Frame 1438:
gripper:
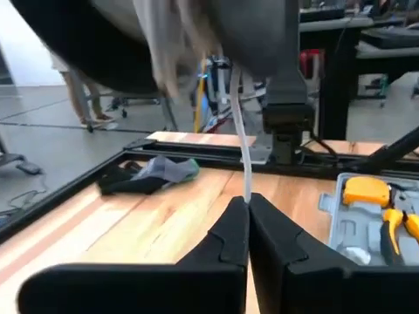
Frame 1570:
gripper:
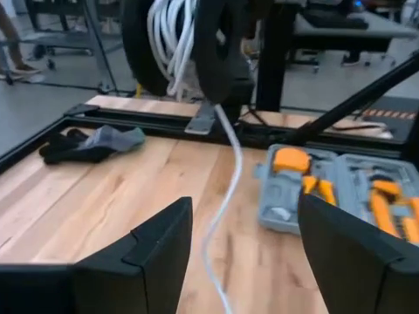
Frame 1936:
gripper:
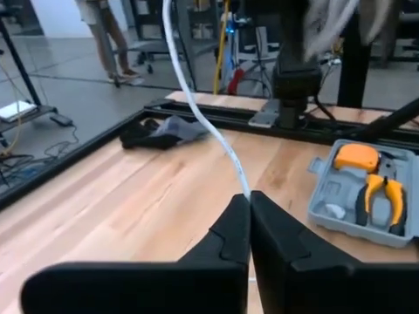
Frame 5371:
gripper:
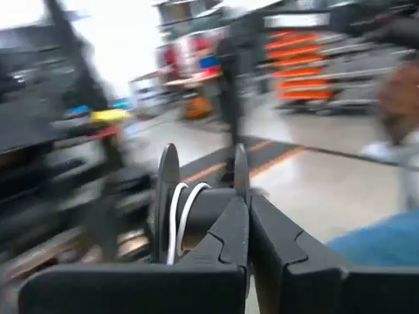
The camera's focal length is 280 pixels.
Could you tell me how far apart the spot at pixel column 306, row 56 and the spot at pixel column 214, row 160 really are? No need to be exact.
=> 180 cm
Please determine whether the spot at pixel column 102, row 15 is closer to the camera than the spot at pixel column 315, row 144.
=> no
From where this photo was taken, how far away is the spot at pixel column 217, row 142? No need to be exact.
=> 367 cm
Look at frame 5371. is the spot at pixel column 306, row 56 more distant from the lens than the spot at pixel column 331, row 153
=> yes
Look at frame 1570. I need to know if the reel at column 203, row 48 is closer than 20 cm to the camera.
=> yes
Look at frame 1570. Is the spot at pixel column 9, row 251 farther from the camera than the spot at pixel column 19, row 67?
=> no
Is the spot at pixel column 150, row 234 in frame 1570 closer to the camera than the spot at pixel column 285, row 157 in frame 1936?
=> yes
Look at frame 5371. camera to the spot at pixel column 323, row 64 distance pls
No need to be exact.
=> 337 cm
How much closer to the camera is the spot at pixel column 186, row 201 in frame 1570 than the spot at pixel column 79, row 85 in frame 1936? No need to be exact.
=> 361 cm
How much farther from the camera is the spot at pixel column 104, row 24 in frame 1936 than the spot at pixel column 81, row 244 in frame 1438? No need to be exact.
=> 287 cm
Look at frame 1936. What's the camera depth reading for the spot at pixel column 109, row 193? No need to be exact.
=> 49 cm
